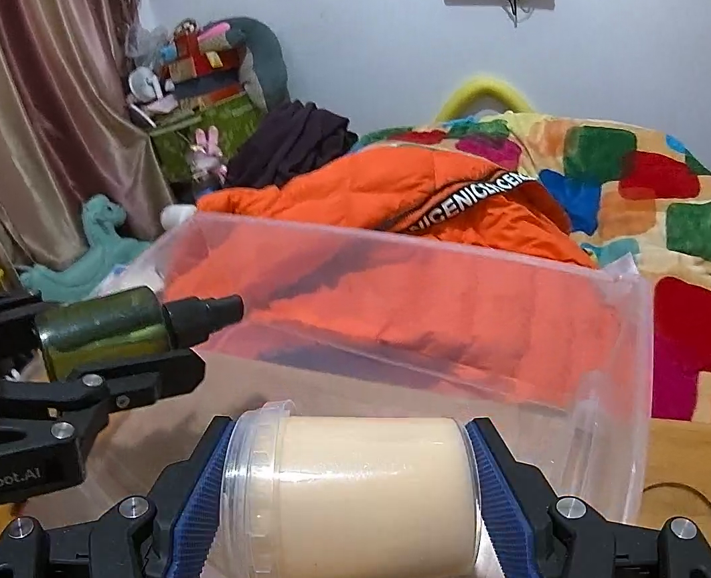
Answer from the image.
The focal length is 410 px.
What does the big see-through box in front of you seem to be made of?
Translucent plastic
Which object has the greater depth, the cream jar seen at (361, 501) or point (529, 14)?
point (529, 14)
distance camera point (665, 156)
In inches, please.
23in
Is distance camera to point (630, 337) smaller than 3in? Return a boolean.
false
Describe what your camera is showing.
A gripper holds a clear container with cream-coloured contents by an open translucent box, while another gripper holds a green bottle at the left, with an orange jacket, a colourful blanket and soft toys behind.
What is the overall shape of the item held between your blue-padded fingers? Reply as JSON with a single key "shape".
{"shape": "cylinder"}
